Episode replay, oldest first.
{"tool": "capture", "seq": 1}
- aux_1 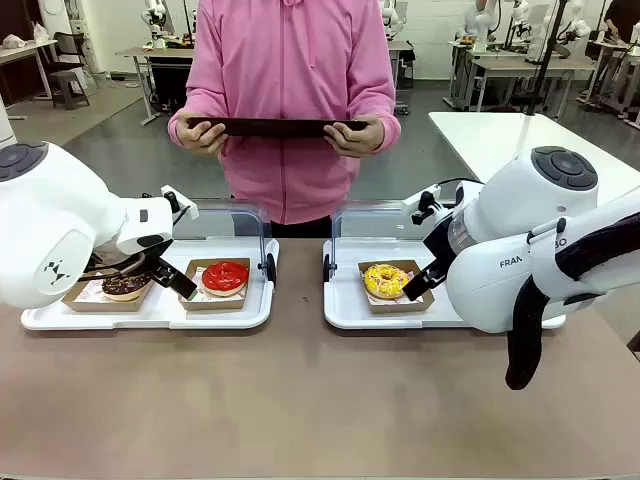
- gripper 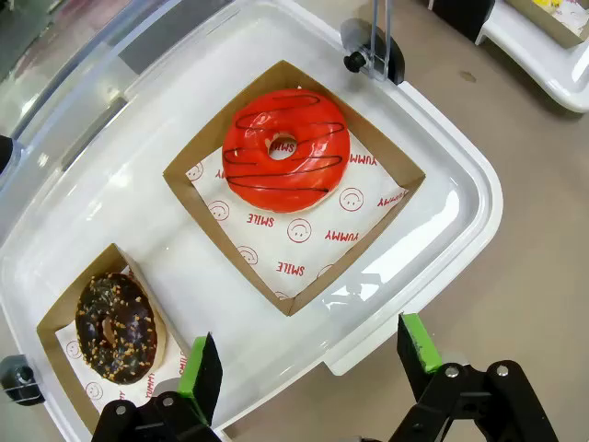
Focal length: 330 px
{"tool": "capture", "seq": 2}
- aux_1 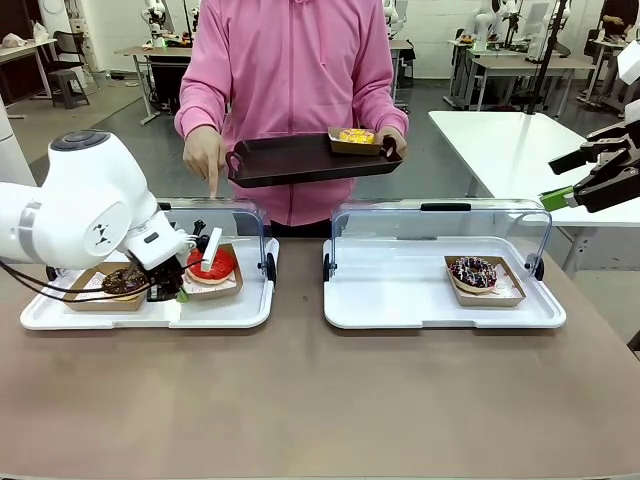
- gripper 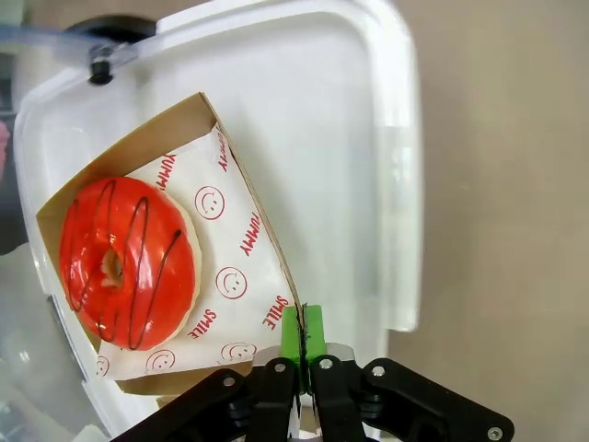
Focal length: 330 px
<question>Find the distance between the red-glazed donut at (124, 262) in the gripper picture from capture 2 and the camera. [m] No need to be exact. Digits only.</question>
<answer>0.14</answer>
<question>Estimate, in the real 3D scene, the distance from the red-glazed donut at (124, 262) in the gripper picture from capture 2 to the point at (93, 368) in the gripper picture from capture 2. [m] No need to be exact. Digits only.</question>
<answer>0.22</answer>
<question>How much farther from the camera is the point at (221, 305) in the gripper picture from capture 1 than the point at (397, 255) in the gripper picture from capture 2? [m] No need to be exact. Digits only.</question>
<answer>0.09</answer>
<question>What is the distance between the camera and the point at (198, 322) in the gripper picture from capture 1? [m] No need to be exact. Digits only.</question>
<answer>0.25</answer>
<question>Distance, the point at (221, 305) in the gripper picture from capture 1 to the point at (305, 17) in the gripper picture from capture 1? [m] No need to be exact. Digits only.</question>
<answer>0.25</answer>
